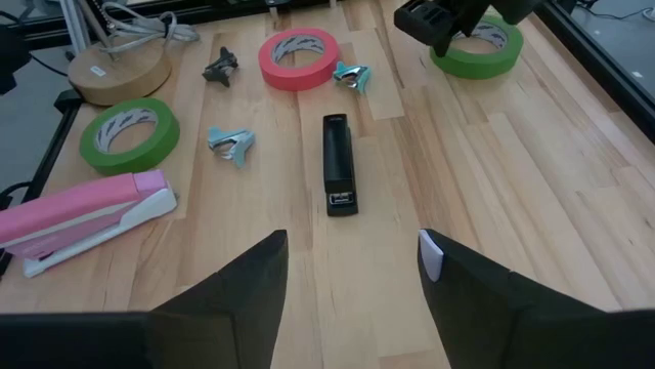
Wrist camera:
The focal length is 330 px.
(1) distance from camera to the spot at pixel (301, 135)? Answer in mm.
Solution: Approximately 424 mm.
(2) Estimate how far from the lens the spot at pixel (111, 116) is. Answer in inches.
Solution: Approximately 17.7 in.
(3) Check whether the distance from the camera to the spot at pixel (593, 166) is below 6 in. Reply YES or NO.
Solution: NO.
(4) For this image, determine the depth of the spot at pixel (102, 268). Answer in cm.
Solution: Approximately 34.6 cm.
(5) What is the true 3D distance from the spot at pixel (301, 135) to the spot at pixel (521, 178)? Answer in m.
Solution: Approximately 0.258 m.
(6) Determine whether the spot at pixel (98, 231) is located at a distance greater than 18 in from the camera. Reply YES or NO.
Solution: NO.
